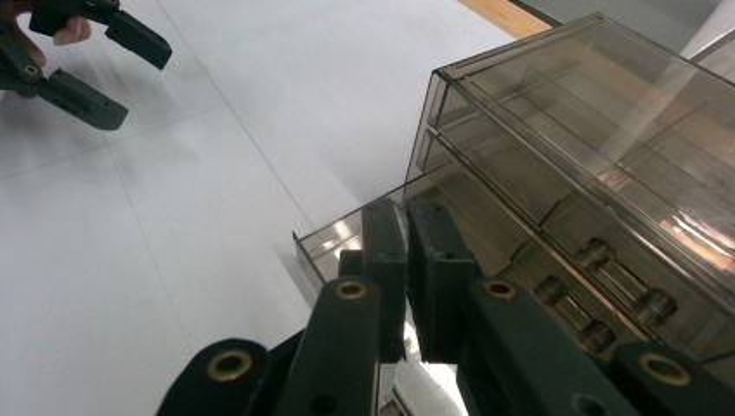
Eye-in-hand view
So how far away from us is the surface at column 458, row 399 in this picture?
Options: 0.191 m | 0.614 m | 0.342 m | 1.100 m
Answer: 0.191 m
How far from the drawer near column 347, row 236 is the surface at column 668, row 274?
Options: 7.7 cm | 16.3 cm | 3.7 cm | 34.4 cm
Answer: 16.3 cm
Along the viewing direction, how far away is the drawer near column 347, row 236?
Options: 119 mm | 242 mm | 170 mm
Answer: 242 mm
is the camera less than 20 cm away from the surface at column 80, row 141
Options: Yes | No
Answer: No
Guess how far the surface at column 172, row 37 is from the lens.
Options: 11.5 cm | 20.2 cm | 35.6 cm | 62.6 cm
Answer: 35.6 cm
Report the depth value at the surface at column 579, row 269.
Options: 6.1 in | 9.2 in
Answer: 6.1 in
